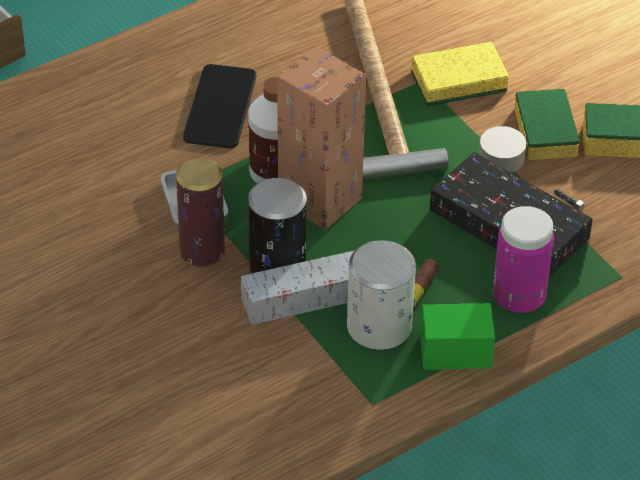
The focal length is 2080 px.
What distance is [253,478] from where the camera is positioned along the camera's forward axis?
7.315ft

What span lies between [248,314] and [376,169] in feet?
0.88

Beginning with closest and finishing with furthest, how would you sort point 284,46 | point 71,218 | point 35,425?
point 35,425, point 71,218, point 284,46

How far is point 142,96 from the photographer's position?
2644mm

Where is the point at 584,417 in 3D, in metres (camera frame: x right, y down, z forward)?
(0.439, 0.295, 3.449)

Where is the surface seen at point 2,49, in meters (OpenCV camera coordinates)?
(-0.609, -0.365, 3.981)

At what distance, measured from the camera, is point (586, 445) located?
3.41m

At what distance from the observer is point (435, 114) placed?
8.611 feet

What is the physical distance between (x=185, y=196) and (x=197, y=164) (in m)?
0.04

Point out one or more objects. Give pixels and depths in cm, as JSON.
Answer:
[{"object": "hammer", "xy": [387, 110], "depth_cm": 259.2}, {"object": "jar", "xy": [523, 259], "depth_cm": 232.4}]

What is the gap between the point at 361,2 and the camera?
8.983ft

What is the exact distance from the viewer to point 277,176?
98.99 inches

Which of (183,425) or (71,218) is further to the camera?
(71,218)

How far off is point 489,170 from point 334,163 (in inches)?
8.14

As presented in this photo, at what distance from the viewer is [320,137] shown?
238.0 centimetres

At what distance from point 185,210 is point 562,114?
51.7 cm

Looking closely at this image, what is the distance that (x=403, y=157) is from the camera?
253.3 centimetres

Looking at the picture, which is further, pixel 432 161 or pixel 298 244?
pixel 432 161
